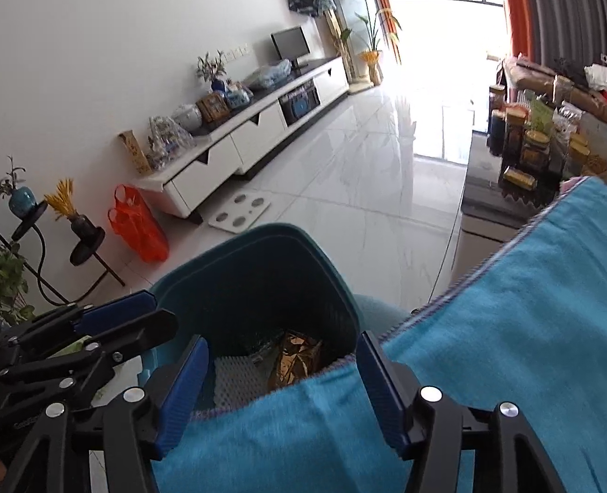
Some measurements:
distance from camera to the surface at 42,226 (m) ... 1.010
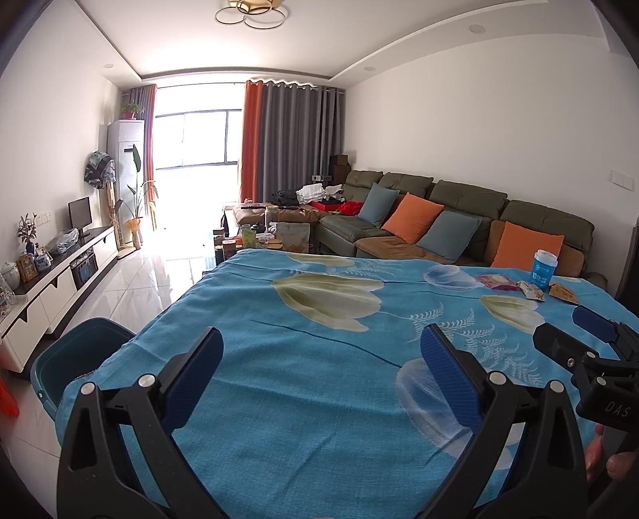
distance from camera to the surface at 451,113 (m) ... 1.729
